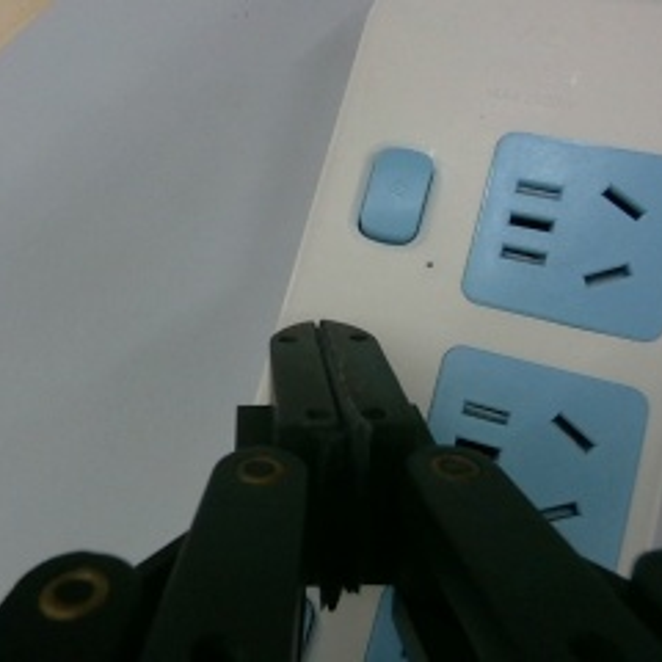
Prompt: If the photo were rotated 180 degrees, would the strip be to the left or right of the blue switch?
Response: Left

Prompt: In this photo, which edge of the strip faces toward the blue switch: right or left?
Response: Left

